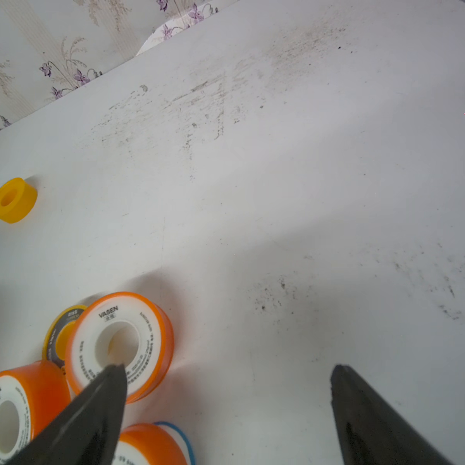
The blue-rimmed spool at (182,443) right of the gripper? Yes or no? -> no
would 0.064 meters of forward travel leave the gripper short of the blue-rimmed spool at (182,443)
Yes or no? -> no
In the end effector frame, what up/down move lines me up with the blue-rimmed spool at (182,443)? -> down: 0.101 meters
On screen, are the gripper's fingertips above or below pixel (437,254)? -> below
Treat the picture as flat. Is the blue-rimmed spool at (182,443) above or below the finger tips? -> below
